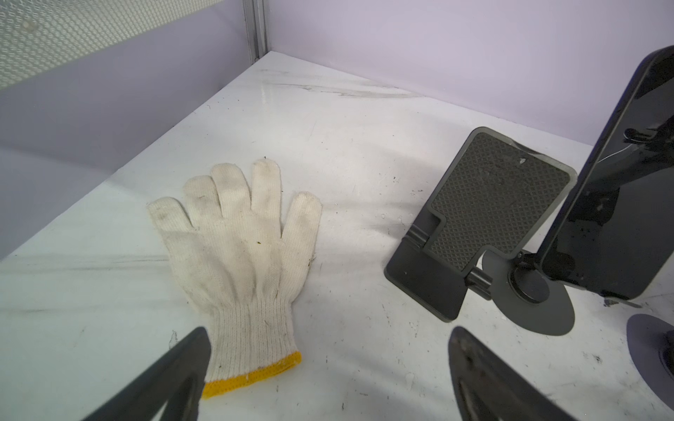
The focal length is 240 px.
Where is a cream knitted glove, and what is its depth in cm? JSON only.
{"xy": [239, 268], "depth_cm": 20.6}
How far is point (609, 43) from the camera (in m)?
0.33
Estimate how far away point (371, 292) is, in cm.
21.3
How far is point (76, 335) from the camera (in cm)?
17.3
